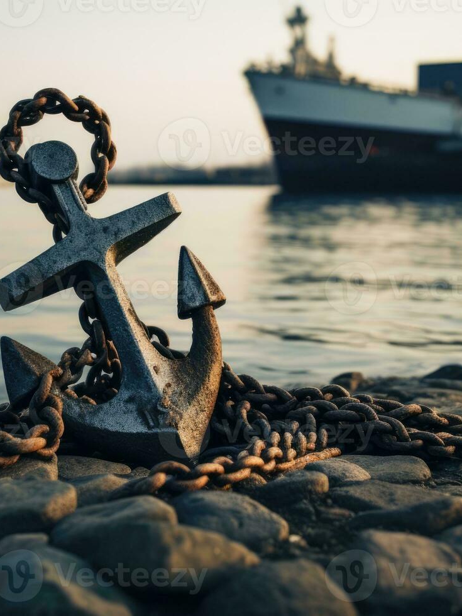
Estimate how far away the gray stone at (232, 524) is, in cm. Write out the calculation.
Edges: (178, 497), (287, 539)
Real size ≈ 29.2 cm
Size in pixels = √((287 - 178)² + (539 - 497)²) = 117 px
Focal length ≈ 810 px
Depth = focal length · real size / size in pixels = 810 · 29.2 / 117 = 202.2 cm
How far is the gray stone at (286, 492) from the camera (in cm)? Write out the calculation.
Edges: (254, 498), (328, 477)
Real size ≈ 21.8 cm
Size in pixels = √((328 - 254)² + (498 - 477)²) = 77 px
Depth = focal length · real size / size in pixels = 810 · 21.8 / 77 = 229.3 cm
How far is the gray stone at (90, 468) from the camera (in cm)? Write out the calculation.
Edges: (57, 468), (130, 468)
Real size ≈ 23.8 cm
Size in pixels = 130 - 57 = 73 px
Depth = focal length · real size / size in pixels = 810 · 23.8 / 73 = 264.1 cm
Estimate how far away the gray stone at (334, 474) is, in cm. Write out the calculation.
Edges: (305, 467), (370, 478)
Real size ≈ 20.5 cm
Size in pixels = √((370 - 305)² + (478 - 467)²) = 66 px
Depth = focal length · real size / size in pixels = 810 · 20.5 / 66 = 251.6 cm
